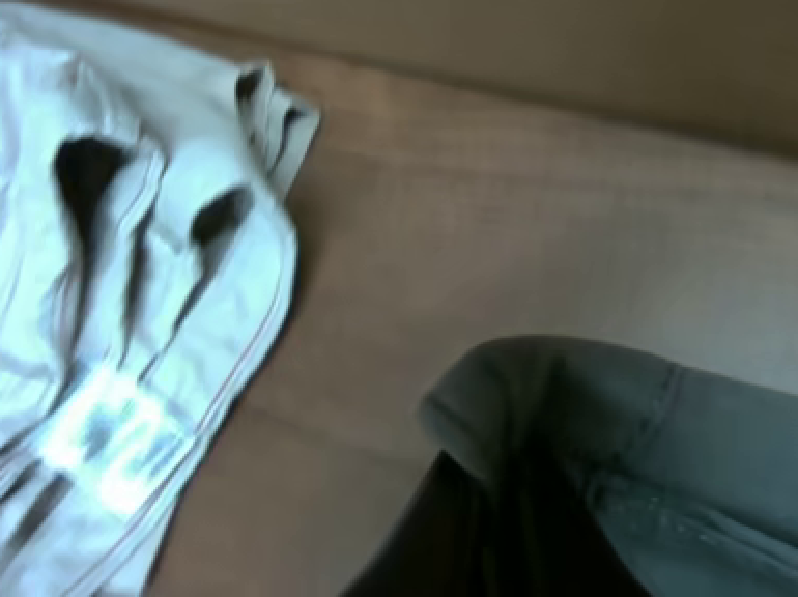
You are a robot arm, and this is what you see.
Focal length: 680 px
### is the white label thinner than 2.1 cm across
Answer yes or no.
No

